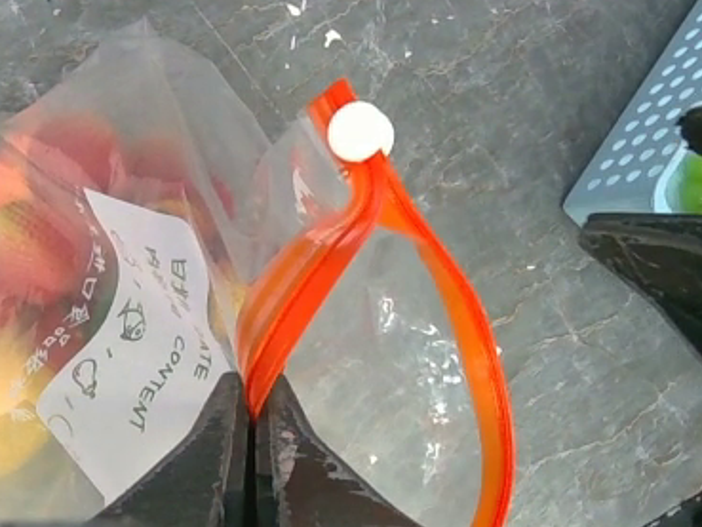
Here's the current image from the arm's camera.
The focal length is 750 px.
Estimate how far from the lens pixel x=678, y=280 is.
Approx. 8.0 in

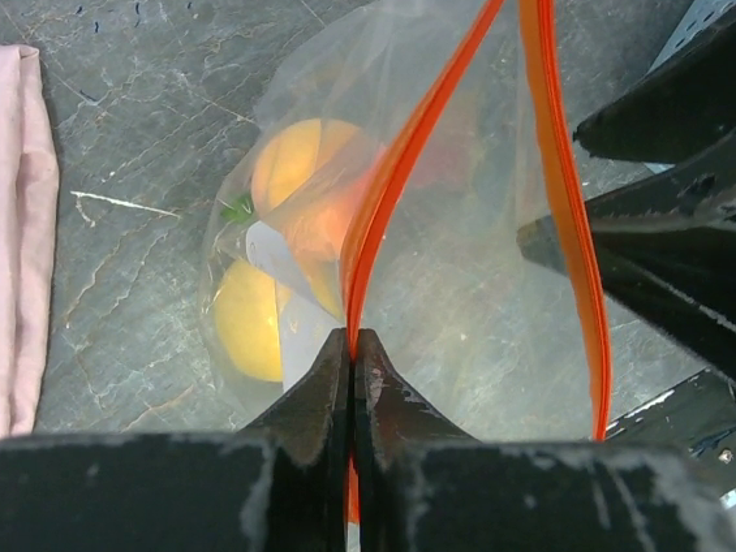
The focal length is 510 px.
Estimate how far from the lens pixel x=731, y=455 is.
Approx. 17.1 in

